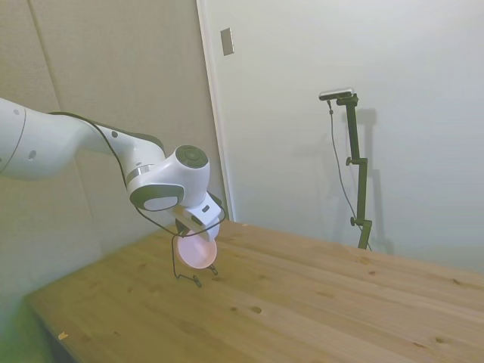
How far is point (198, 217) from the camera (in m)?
0.70
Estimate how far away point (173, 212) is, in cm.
79.2
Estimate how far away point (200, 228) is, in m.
0.75
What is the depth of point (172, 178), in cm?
60.6
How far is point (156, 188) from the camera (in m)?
0.59
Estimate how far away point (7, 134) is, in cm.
39.8
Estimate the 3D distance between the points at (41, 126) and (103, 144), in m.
0.16
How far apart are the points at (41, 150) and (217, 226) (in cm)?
41.7
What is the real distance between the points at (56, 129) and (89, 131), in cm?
9.7
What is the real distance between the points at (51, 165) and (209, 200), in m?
0.36
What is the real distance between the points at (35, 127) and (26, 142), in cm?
2.6
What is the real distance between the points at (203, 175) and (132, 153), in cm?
16.1
